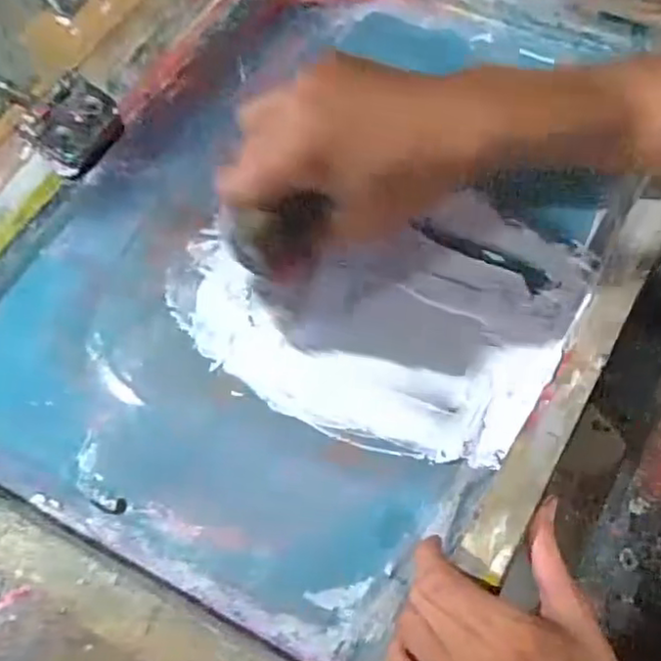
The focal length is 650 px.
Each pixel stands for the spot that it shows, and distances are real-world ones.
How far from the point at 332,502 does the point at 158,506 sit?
106 mm

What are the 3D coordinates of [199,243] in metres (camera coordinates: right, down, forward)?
(-0.084, -0.058, 0.507)

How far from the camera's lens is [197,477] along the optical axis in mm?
422

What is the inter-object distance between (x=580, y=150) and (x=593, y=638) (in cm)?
24.5

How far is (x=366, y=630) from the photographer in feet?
1.154

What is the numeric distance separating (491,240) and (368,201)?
5.37 inches

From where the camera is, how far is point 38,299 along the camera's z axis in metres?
0.508

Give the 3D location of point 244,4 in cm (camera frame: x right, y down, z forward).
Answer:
(-5.9, -26.7, 59.6)

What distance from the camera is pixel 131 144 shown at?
22.28 inches

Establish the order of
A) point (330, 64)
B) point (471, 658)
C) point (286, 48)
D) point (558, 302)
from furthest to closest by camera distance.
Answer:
point (286, 48)
point (558, 302)
point (330, 64)
point (471, 658)

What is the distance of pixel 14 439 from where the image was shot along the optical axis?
46.0 cm

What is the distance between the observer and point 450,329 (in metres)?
0.425

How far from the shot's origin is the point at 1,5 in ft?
2.209

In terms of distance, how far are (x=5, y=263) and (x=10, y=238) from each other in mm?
21

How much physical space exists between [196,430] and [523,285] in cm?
23.5

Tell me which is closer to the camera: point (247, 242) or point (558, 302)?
point (247, 242)

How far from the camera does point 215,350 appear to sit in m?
0.461

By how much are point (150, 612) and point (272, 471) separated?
0.338 ft

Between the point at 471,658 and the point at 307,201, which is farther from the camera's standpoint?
the point at 307,201

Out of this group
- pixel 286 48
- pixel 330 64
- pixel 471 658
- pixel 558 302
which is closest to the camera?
pixel 471 658

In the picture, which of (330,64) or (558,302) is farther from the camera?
(558,302)

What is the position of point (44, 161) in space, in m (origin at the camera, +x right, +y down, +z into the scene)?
(-0.190, -0.114, 0.527)

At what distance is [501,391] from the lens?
40.0cm
